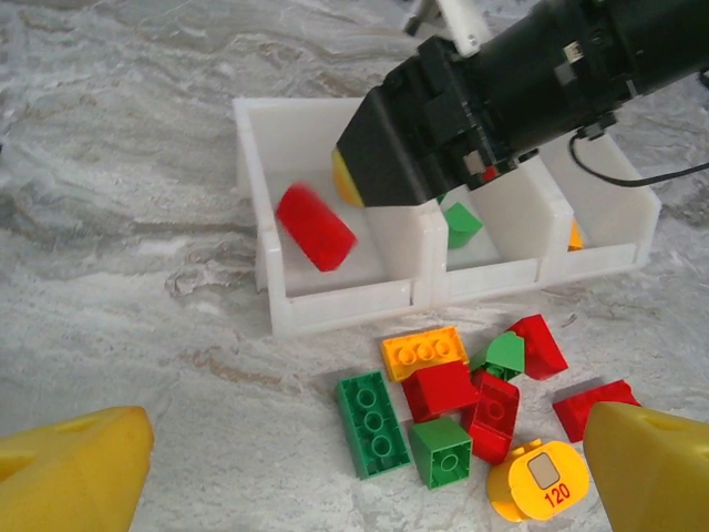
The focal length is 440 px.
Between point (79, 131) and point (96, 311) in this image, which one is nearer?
point (96, 311)

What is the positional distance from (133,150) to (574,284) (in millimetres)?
430

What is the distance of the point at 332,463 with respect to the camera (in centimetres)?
28.7

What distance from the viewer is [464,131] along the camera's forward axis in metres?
0.189

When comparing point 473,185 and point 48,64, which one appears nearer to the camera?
point 473,185

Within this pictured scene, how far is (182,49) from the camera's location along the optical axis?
1.526ft

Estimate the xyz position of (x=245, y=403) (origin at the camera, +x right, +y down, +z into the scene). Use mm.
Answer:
(-78, 93, 294)

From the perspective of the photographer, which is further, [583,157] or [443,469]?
[583,157]

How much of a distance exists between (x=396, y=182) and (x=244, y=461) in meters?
0.199

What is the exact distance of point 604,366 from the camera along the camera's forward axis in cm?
38.1

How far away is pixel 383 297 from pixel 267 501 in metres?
0.152

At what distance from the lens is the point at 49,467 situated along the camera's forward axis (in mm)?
65

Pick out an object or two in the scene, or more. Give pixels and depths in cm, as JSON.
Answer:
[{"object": "white tray", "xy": [334, 305], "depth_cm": 30.2}, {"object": "long green brick", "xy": [373, 423], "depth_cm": 29.4}, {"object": "square green brick", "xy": [442, 450], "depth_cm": 28.8}, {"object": "orange brick", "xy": [421, 350], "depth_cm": 33.7}]

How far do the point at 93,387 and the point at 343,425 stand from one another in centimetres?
16.5

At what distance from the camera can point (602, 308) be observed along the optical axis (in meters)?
0.416

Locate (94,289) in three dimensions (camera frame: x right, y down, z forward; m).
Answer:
(-0.190, 0.016, 0.309)

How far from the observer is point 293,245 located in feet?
1.201

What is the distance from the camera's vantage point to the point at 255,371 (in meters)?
0.307
